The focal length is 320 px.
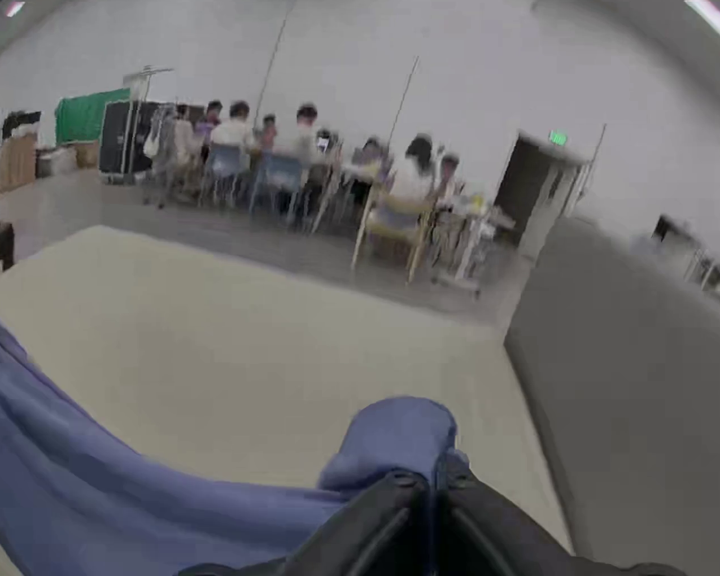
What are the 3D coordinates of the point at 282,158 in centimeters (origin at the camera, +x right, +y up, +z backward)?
(-75.5, 119.6, -283.6)

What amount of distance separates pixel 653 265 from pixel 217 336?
0.99 m

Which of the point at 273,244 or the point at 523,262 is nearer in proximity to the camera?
the point at 273,244

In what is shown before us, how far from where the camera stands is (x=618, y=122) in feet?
13.97

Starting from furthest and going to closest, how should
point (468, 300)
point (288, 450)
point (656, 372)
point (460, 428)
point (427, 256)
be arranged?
point (427, 256), point (468, 300), point (460, 428), point (288, 450), point (656, 372)

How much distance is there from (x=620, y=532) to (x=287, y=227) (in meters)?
3.62

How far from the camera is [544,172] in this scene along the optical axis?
565.9 cm

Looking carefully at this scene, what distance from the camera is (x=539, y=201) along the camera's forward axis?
5.92 metres

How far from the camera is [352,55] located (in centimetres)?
478.5

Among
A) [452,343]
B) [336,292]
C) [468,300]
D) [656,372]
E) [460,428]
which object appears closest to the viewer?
[656,372]

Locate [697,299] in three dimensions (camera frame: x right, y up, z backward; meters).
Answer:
(0.508, 0.003, -0.301)

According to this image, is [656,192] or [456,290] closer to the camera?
[456,290]

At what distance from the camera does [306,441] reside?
56.0cm

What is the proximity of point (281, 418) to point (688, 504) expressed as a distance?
711 mm

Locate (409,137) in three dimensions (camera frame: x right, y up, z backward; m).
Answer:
(0.752, 2.630, -5.207)

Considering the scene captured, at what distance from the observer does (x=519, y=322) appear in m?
0.98

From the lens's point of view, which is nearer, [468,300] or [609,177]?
[468,300]

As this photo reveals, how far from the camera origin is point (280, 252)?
9.278 feet

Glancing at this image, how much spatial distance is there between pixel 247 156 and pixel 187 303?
9.404 feet

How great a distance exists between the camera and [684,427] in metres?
0.26

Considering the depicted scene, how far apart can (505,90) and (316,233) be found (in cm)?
417.9

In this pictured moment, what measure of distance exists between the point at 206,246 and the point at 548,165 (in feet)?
20.60

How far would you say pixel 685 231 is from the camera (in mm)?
4635
